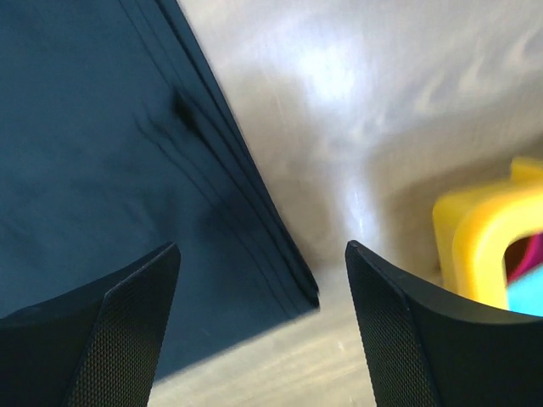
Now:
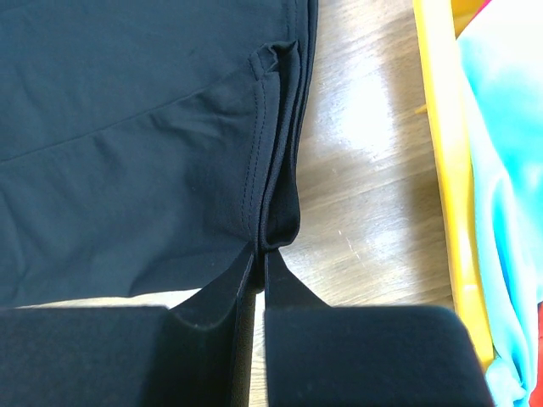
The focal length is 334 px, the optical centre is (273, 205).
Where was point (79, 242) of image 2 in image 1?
out of view
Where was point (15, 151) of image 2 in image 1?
out of view
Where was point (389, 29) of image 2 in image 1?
[393, 198]
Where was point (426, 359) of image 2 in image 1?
on the gripper
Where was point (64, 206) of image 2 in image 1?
out of view
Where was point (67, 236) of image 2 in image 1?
out of view
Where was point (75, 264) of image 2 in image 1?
out of view
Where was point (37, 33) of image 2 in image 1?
out of view
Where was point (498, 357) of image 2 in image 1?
out of view
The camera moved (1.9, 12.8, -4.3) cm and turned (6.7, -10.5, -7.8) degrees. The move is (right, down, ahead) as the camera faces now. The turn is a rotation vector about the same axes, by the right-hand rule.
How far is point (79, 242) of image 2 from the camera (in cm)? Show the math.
In image 1: out of view, so can't triangulate
Estimated depth ≈ 25.2 cm
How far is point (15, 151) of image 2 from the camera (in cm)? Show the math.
In image 1: out of view, so can't triangulate
Estimated depth ≈ 25.4 cm
